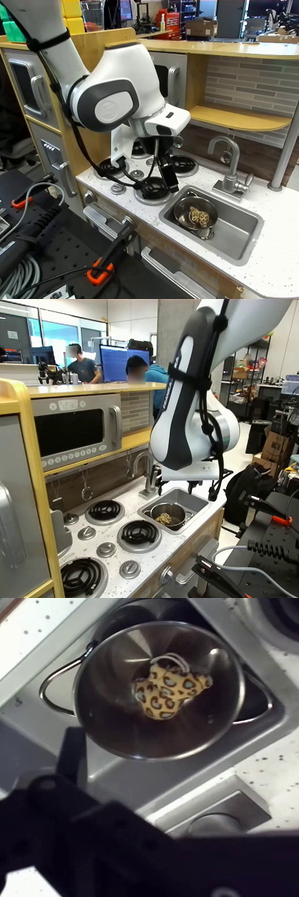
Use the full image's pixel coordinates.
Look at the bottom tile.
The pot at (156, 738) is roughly 12 cm across.
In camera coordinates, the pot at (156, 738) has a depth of 34 cm.
